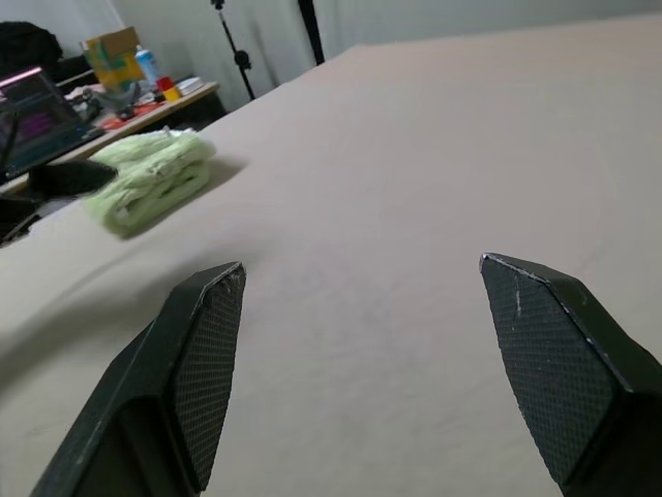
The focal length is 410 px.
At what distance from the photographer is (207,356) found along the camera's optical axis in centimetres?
7.4

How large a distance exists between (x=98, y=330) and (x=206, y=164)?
246 mm

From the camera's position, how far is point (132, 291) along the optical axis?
34.2 cm

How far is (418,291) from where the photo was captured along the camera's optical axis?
0.787ft

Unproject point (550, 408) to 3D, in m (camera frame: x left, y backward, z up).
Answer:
(-0.040, -0.073, -0.029)

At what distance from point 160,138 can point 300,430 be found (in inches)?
17.15

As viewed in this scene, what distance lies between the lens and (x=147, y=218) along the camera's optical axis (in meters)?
0.458

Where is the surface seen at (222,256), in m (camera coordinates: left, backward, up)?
(0.086, -0.340, -0.007)

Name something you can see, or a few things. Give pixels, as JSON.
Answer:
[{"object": "cluttered side table", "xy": [123, 93]}, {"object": "dark stand", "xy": [233, 47]}]

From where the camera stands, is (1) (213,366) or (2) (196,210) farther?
(2) (196,210)

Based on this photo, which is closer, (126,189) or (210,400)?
(210,400)

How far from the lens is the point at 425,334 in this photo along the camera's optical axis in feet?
0.698

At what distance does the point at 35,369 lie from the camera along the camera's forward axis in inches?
11.79

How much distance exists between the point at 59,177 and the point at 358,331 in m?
0.252

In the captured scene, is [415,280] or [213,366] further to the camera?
[415,280]

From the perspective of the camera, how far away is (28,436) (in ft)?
0.812

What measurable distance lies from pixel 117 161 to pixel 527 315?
0.509 meters

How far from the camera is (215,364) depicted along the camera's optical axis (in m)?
0.078
